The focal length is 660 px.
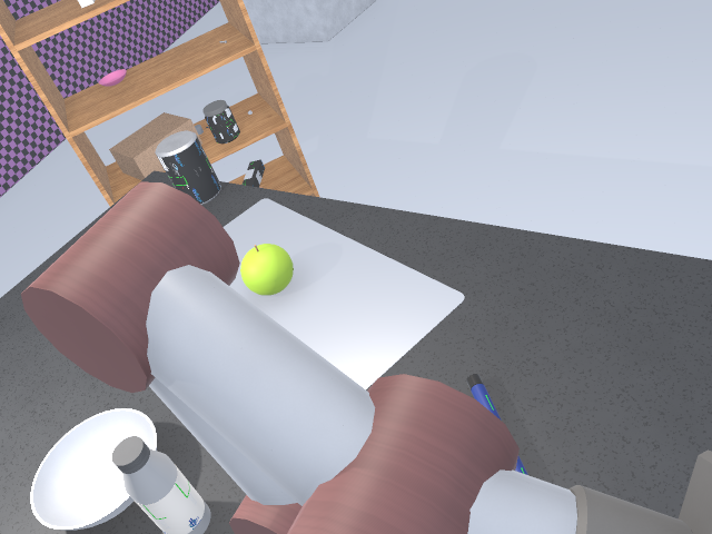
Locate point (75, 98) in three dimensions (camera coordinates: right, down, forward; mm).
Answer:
(-836, -502, 1932)

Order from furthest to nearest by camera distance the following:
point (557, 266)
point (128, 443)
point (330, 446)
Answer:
point (557, 266) > point (128, 443) > point (330, 446)

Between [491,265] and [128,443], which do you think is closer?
[128,443]

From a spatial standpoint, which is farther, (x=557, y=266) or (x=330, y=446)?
(x=557, y=266)

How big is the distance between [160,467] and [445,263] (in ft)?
1.38

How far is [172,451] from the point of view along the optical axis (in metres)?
0.72

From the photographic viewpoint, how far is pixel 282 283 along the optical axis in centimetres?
85.2

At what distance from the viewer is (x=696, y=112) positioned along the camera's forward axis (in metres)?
2.27

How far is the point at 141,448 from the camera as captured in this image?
0.57 metres

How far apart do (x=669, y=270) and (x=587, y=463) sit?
25.3cm

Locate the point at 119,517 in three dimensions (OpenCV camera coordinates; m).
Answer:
(-0.246, 0.261, 0.677)

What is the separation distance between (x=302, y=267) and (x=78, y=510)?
0.40m

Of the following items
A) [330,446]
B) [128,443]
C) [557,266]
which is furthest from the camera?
[557,266]

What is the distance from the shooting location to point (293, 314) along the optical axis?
84.0cm

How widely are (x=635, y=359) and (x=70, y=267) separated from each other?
529mm

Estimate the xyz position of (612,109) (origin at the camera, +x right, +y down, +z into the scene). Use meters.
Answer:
(0.925, -0.569, 2.434)

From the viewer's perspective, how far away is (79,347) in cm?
35.7

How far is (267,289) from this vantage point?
85.0 cm

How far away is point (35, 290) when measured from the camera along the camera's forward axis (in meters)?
0.33

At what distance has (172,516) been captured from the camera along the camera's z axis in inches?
23.74

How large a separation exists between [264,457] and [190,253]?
0.12m

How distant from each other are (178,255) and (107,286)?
0.04 meters
